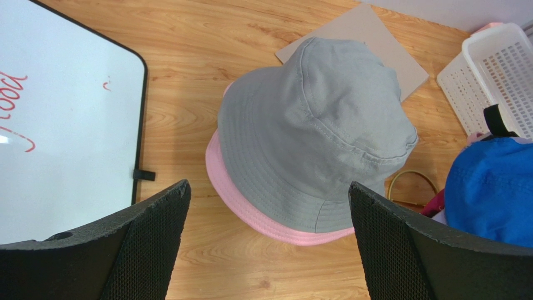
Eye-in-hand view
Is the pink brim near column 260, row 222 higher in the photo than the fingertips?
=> No.
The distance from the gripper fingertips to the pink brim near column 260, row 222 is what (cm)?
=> 16.8 cm, roughly.
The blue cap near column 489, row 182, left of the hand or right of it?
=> Pretty sure it's right.
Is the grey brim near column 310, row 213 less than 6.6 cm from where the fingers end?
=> no
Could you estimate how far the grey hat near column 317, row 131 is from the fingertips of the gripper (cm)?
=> Estimated at 9.9 cm.
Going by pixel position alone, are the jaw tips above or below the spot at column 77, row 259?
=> In the photo, the jaw tips are above the spot at column 77, row 259.
